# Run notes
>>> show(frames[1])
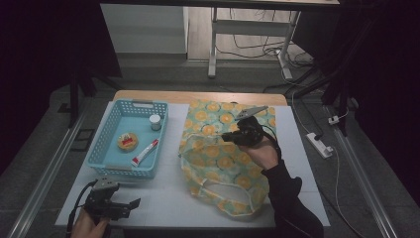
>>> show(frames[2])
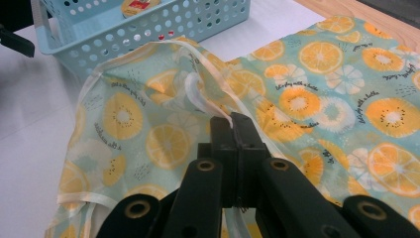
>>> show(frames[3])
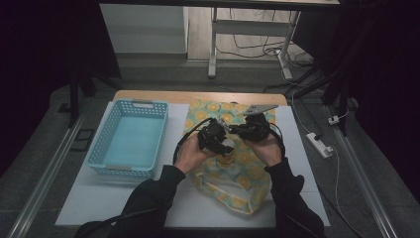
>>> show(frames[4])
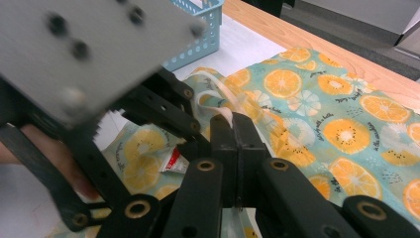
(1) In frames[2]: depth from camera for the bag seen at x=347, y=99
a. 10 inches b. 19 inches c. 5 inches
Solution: a. 10 inches
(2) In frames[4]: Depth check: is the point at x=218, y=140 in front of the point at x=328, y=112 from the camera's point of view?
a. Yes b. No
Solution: a. Yes
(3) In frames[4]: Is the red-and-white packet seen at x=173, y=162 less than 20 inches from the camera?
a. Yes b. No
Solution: a. Yes
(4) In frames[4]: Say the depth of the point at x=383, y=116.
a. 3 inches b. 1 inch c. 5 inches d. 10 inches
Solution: d. 10 inches
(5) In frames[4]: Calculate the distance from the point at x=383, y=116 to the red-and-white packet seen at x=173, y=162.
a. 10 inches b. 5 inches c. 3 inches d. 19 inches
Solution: a. 10 inches
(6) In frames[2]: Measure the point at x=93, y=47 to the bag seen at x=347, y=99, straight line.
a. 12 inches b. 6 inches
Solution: a. 12 inches
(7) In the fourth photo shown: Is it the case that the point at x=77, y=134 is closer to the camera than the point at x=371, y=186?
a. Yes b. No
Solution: a. Yes
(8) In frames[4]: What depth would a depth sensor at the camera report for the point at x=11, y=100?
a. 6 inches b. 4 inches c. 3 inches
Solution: c. 3 inches
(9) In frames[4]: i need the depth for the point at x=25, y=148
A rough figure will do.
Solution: 3 inches
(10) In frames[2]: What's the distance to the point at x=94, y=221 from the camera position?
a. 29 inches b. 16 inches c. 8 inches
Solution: c. 8 inches
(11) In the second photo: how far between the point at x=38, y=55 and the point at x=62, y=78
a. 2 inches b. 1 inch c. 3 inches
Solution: c. 3 inches
